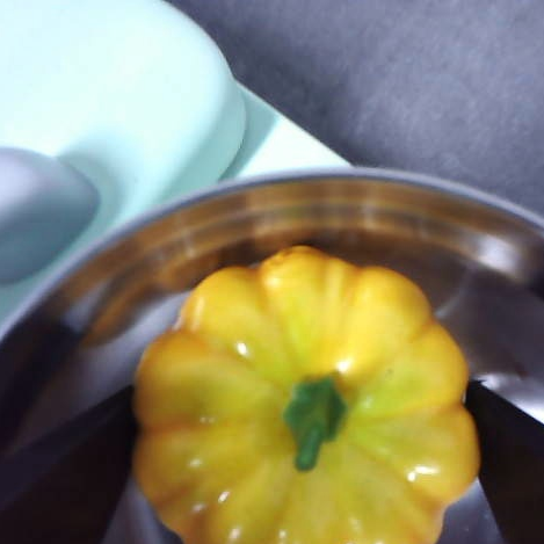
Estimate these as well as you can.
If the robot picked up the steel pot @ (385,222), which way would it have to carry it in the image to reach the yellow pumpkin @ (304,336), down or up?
Down.

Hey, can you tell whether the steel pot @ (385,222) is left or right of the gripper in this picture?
Right.

